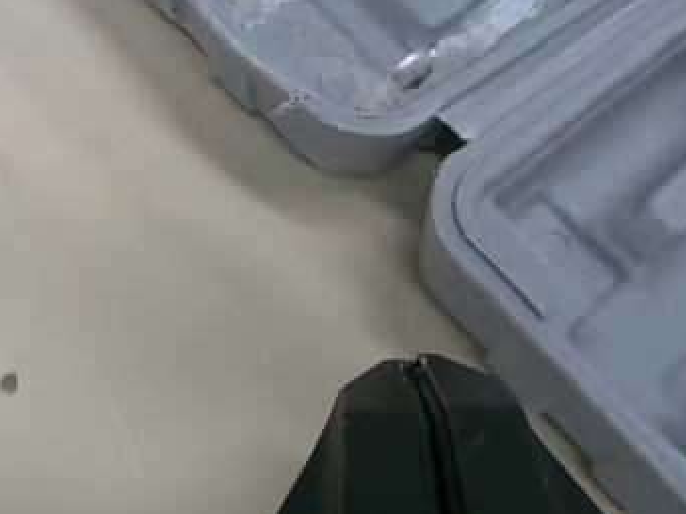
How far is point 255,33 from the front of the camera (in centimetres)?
17.4

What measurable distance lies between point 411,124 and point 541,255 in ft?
0.11

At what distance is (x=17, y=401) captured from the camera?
13.3 cm

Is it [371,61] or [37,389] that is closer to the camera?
[37,389]

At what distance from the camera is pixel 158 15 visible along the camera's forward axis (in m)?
0.18

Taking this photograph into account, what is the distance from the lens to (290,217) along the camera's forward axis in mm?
157

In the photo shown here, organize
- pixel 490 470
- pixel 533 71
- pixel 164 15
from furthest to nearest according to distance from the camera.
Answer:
pixel 164 15, pixel 533 71, pixel 490 470

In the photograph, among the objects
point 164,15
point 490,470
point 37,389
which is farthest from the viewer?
point 164,15

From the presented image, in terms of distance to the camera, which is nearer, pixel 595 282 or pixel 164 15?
pixel 595 282

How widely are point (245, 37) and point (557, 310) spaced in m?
0.08

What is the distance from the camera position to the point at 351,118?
0.15 m

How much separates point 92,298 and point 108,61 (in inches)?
2.14

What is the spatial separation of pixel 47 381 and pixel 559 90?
0.11 metres

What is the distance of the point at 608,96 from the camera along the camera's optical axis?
155 millimetres

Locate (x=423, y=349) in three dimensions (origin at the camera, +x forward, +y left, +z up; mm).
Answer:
(147, -15, -17)

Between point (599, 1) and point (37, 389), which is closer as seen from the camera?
point (37, 389)

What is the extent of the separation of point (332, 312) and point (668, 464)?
0.210 feet

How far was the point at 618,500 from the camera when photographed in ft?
0.44

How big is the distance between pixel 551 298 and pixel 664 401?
0.03 m

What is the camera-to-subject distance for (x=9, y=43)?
16.8 cm

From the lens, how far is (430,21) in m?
0.18

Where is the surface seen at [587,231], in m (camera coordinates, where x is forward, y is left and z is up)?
(0.151, -0.046, 0.005)

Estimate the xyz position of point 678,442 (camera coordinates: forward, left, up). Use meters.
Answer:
(0.135, -0.058, -0.032)
